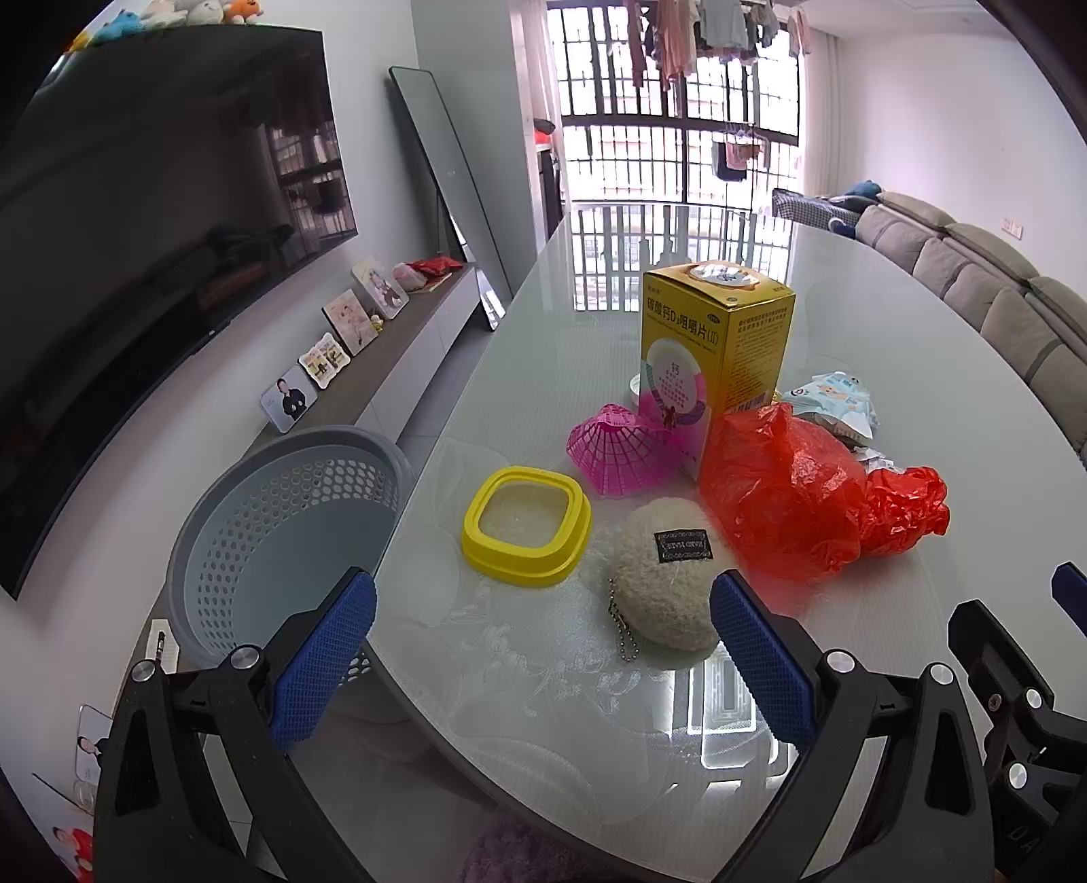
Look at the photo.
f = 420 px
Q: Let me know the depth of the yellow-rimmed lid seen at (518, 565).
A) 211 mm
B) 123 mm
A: A
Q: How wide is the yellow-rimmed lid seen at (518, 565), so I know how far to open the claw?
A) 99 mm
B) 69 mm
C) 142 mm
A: B
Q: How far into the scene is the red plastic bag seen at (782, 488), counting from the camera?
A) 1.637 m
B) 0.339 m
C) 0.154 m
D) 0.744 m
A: C
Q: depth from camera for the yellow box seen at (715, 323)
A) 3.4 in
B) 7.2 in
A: B
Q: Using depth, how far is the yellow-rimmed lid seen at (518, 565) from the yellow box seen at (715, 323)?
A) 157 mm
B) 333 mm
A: A
